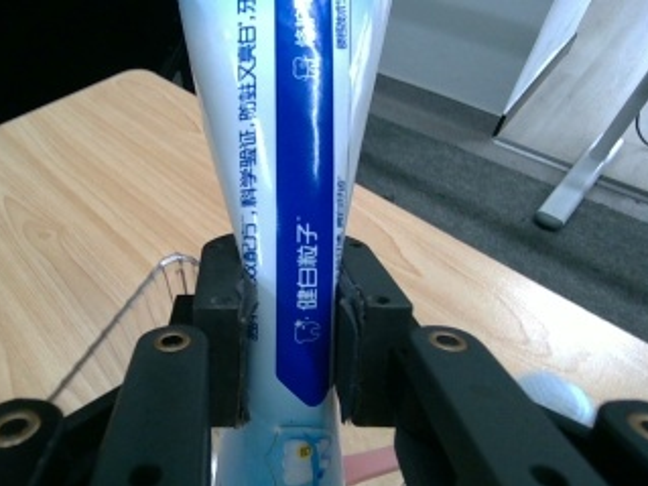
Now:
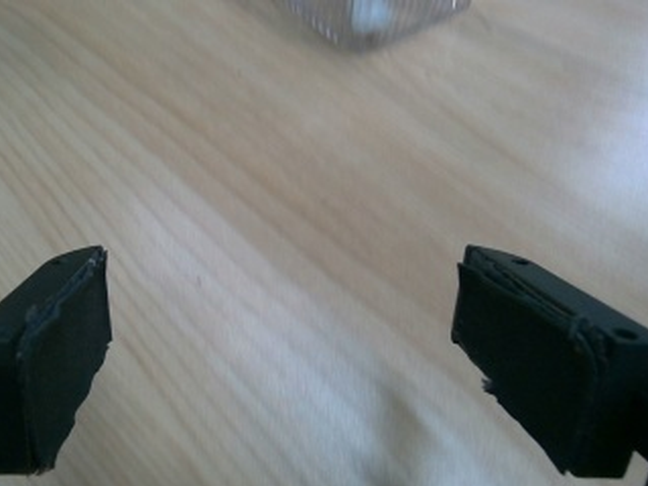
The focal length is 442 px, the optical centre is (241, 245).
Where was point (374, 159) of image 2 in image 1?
out of view
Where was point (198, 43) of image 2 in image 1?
out of view
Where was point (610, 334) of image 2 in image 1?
on the gripper
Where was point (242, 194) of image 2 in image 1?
out of view
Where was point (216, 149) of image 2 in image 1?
out of view
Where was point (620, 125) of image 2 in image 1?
out of view
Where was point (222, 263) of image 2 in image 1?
out of view
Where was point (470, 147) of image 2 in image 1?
out of view
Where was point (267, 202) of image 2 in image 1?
out of view
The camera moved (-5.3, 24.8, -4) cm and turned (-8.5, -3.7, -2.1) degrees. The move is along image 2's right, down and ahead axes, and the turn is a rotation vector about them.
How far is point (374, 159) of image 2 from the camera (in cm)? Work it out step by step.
Match in image 1: out of view, so can't triangulate
Estimated depth ≈ 17.7 cm
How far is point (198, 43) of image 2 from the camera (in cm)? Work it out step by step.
Match in image 1: out of view, so can't triangulate
Estimated depth ≈ 22.9 cm
